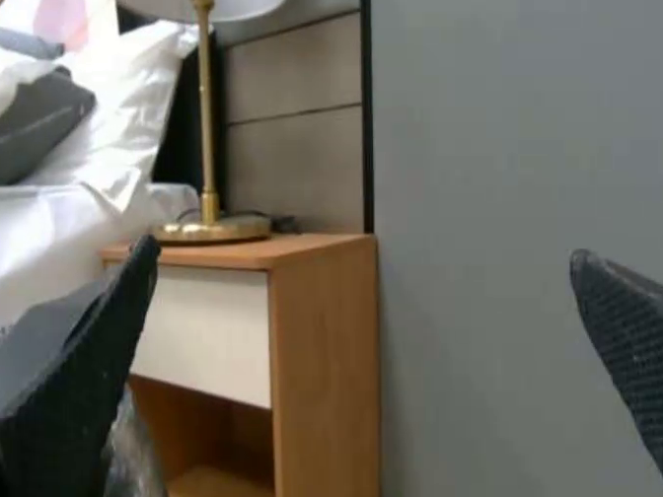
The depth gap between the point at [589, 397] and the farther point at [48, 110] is 182 mm.
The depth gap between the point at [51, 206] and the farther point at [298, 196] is 182 mm.
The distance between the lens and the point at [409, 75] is 808 mm.
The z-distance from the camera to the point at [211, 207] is 857 mm.
